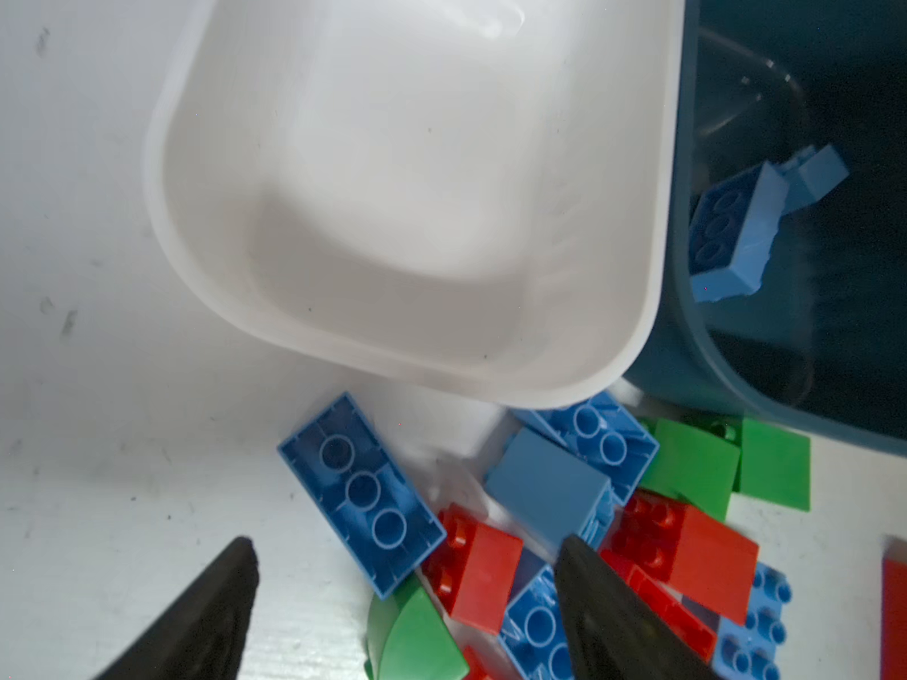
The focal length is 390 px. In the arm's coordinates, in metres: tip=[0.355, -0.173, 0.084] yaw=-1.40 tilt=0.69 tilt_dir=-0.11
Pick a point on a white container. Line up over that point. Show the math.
White container: pixel (407, 165)
Spot straight below the gripper: (370, 509)
Error right in the image ≈ 0.020 m
Error up in the image ≈ 0.144 m
Image right, in the arm's axes = (cos(yaw), sin(yaw)) = (cos(-1.40), sin(-1.40)) = (0.170, -0.985)
Image up, in the arm's axes = (-sin(yaw), cos(yaw)) = (0.985, 0.170)
Move = error right * image right + error up * image up = 0.020 * (0.170, -0.985) + 0.144 * (0.985, 0.170) = (0.145, 0.005) m
Goal = tip + move = (0.355, -0.173) + (0.145, 0.005) = (0.500, -0.168) m
Distance to move = sqrt(0.145^2 + 0.005^2) = 0.145 m
Lined up before the move (within 0.02 m)? 0.145 >= 0.02, so no
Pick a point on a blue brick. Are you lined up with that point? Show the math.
Blue brick: pixel (381, 518)
Spot straight below the gripper: (370, 509)
Error right in the image ≈ 0.004 m
Error up in the image ≈ -0.005 m
Image right, in the arm's axes = (cos(yaw), sin(yaw)) = (cos(-1.40), sin(-1.40)) = (0.170, -0.985)
Image up, in the arm's axes = (-sin(yaw), cos(yaw)) = (0.985, 0.170)
Move = error right * image right + error up * image up = 0.004 * (0.170, -0.985) + (-0.005) * (0.985, 0.170) = (-0.004, -0.005) m
Goal = tip + move = (0.355, -0.173) + (-0.004, -0.005) = (0.351, -0.178) m
Distance to move = sqrt((-0.004)^2 + (-0.005)^2) = 0.006 m
Lined up (within 0.02 m)? 0.006 < 0.02, so yes
